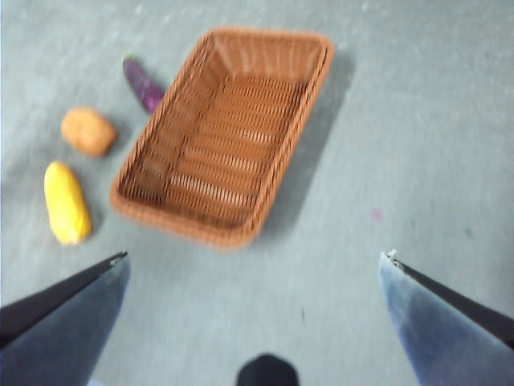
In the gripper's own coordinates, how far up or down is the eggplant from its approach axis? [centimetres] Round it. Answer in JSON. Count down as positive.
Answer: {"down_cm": -2}
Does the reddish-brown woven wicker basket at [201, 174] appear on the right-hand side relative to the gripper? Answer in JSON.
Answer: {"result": false}
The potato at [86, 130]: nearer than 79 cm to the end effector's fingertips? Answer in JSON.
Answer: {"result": true}
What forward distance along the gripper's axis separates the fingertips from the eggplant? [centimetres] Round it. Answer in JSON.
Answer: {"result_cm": 40}
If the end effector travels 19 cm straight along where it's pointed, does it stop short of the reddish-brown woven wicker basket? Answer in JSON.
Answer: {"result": true}
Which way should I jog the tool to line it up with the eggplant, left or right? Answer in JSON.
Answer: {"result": "left"}
